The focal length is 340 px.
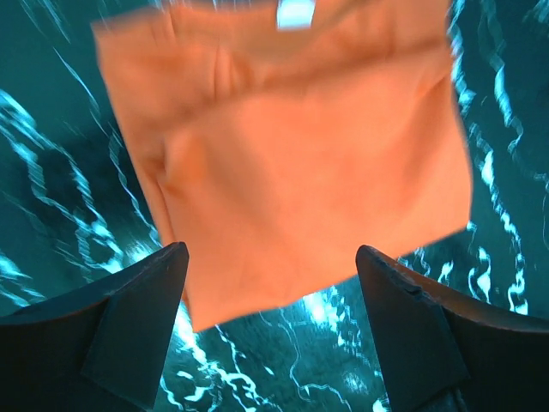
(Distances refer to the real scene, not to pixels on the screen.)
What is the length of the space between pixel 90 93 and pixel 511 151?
0.357m

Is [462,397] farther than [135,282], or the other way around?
[135,282]

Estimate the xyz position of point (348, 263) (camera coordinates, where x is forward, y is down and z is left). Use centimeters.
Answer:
(24.8, 4.1, -5.4)

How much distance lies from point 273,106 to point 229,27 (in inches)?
2.79

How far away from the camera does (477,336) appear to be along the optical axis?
6.2 cm

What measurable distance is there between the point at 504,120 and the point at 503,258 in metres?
0.133

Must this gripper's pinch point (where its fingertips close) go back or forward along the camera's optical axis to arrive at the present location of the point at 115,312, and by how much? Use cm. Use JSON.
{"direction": "back", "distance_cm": 6.4}

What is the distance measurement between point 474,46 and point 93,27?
0.986 ft

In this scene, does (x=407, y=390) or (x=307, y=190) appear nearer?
(x=407, y=390)

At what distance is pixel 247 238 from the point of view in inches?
9.05

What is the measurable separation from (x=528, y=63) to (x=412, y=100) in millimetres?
151

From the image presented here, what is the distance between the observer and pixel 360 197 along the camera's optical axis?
244 millimetres

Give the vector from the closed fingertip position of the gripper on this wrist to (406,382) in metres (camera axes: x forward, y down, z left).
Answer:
(-0.054, 0.031, -0.040)

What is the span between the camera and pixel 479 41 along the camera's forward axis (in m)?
0.286

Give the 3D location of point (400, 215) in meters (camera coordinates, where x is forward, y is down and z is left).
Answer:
(0.253, 0.004, -0.094)

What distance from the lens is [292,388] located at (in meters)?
0.292

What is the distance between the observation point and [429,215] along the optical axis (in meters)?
0.265

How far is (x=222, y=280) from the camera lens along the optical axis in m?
0.228

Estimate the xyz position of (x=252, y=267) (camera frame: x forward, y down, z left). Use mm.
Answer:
(234, 41, 16)

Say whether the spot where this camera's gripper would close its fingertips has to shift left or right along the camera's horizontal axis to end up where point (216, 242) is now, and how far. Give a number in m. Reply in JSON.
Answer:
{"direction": "left", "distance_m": 0.038}

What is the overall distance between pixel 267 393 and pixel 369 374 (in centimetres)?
9.7

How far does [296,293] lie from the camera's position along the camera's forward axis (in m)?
0.247

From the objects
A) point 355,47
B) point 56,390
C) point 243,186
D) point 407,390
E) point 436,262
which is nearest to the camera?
point 56,390

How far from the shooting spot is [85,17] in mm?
217

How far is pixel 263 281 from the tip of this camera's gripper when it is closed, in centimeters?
9.5

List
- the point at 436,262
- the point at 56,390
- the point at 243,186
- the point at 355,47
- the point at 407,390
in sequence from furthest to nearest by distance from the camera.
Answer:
the point at 436,262 → the point at 355,47 → the point at 243,186 → the point at 407,390 → the point at 56,390

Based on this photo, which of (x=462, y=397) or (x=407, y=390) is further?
(x=407, y=390)
